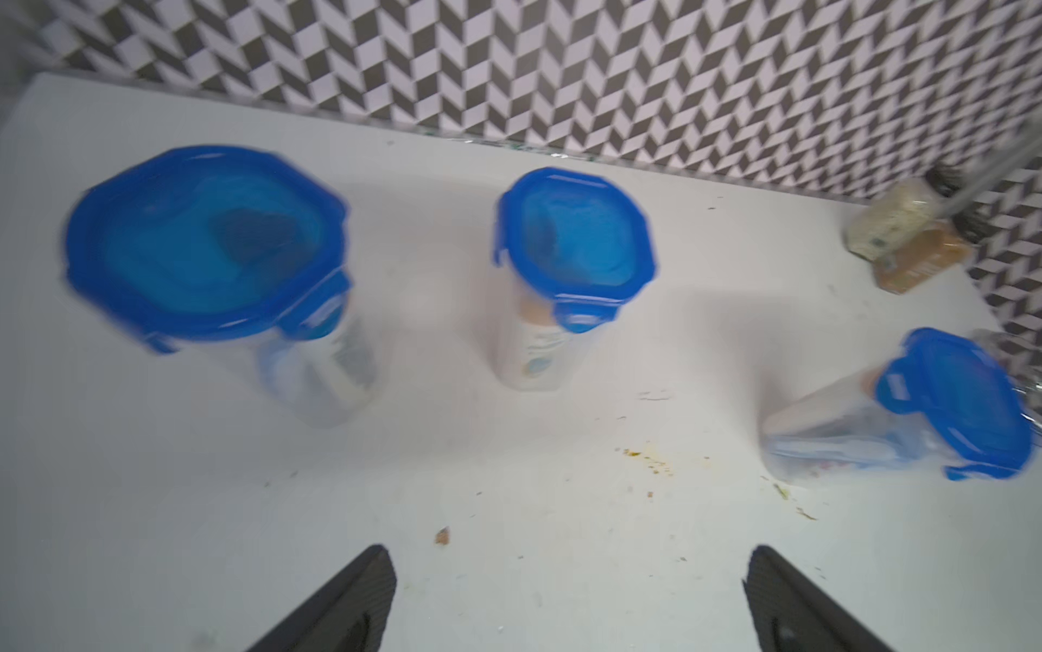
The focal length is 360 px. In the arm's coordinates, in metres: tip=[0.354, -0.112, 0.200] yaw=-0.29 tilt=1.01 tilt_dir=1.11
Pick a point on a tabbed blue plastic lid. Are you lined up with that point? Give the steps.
Tabbed blue plastic lid: pixel (204, 243)
Spot straight below the gripper: (485, 565)
Offset right in the image ≈ -0.134 m
Offset up in the image ≈ 0.104 m
Image right, in the arm's axes = (cos(yaw), sin(yaw)) = (cos(-0.29), sin(-0.29)) = (0.958, -0.286)
Image up, in the arm's axes = (-sin(yaw), cos(yaw)) = (0.286, 0.958)
Move = offset right × image right + offset up × image up = -0.134 × (0.958, -0.286) + 0.104 × (0.286, 0.958) = (-0.099, 0.138) m
Goal = tip + move = (0.354, -0.112) + (-0.099, 0.138) = (0.255, 0.026) m
Length of the move = √((-0.099)² + 0.138²) = 0.170 m
Lined up (within 0.02 m)? 0.170 ≥ 0.02, so no
